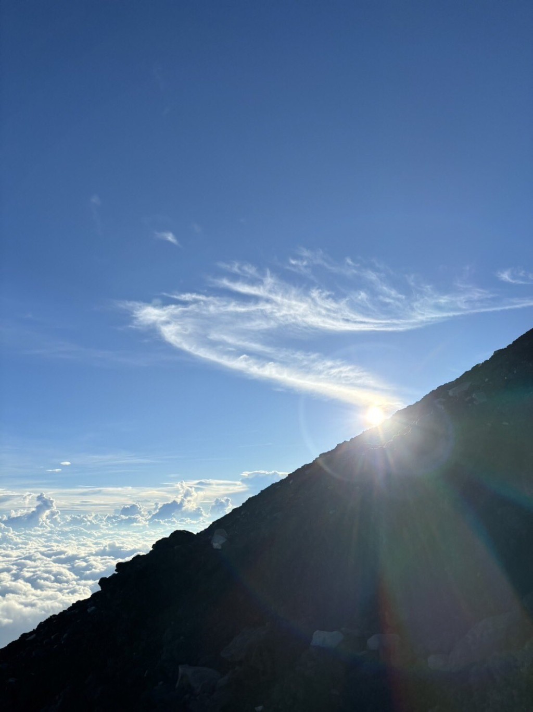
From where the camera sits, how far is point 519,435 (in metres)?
18.9

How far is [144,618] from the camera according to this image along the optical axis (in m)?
22.0

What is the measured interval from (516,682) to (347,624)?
21.6ft

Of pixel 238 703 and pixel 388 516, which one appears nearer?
pixel 238 703

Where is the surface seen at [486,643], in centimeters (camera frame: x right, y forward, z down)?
(635, 1289, 826)

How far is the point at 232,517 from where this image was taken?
31.3 meters

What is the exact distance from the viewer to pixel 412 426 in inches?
955

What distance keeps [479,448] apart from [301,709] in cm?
1206

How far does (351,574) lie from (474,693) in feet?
22.7

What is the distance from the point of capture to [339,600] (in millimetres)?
17891

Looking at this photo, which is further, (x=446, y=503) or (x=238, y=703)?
(x=446, y=503)

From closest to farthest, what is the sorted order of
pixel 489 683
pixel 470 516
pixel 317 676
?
pixel 489 683
pixel 317 676
pixel 470 516

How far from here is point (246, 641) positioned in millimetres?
17672

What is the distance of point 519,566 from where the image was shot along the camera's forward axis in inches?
597

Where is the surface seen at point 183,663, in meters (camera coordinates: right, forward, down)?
(-3.41, 18.38, 12.61)

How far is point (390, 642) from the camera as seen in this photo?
48.2 feet

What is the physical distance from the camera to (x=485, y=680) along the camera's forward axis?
11.9 meters

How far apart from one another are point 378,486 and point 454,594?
230 inches

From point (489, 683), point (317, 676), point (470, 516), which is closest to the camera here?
point (489, 683)

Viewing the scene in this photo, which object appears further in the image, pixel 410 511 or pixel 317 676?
pixel 410 511

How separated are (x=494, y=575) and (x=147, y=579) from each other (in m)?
17.1

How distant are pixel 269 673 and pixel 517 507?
1082 cm

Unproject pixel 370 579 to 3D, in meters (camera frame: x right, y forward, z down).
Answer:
(4.17, 17.89, 8.91)
